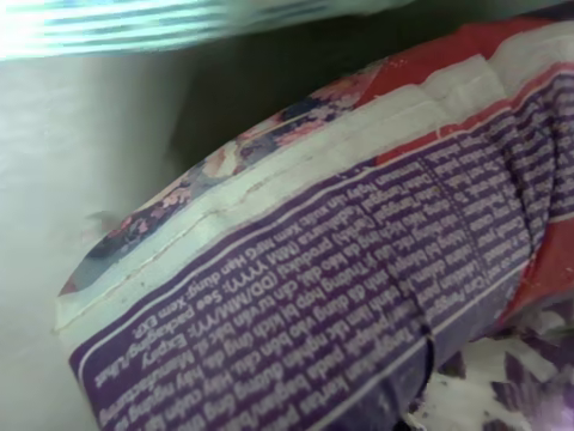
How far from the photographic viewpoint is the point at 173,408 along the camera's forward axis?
0.053 meters

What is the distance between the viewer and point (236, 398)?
0.053 m

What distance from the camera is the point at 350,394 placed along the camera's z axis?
54mm

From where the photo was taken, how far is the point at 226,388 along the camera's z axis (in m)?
0.053

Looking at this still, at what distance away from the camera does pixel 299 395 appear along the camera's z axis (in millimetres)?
53

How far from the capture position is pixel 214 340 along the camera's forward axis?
0.055 m

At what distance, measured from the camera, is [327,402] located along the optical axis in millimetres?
53
